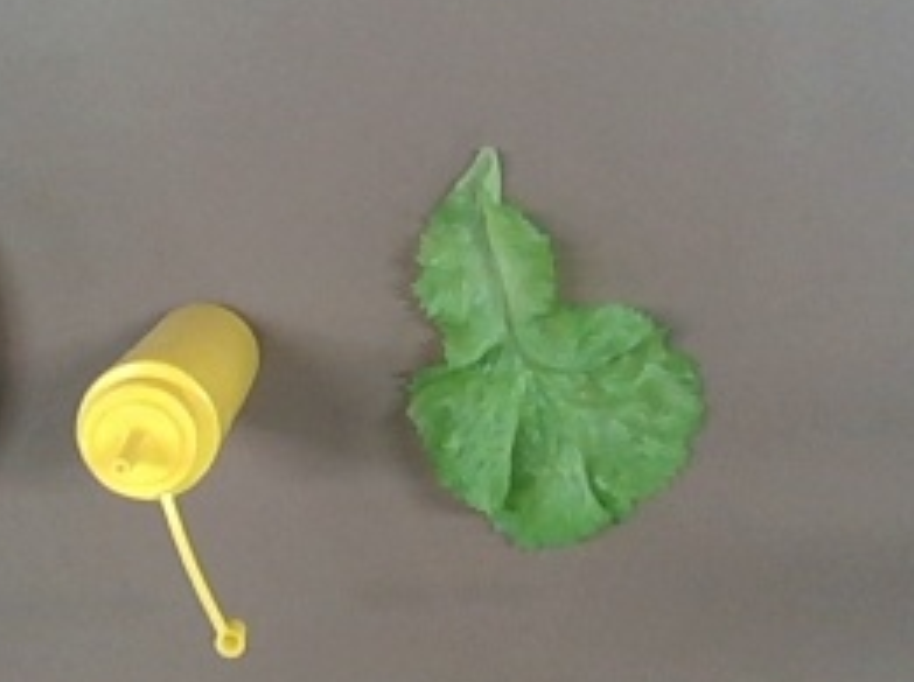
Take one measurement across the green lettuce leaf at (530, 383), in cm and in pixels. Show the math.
Actual span ≈ 14.0 cm
Opposite edges: (418, 264), (639, 498)
Span in pixels = √((639 - 418)² + (498 - 264)²) = 322 px
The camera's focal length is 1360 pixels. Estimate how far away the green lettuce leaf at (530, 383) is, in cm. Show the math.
Depth = focal length × actual span / span in pixels = 1360 × 14.0 / 322 = 59.1 cm
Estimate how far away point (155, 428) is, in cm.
43.7
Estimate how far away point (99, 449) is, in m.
0.439
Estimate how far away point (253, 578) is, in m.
0.607
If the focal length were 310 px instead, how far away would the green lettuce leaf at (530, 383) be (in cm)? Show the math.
Depth = focal length × actual span / span in pixels = 310 × 14.0 / 322 = 13.5 cm
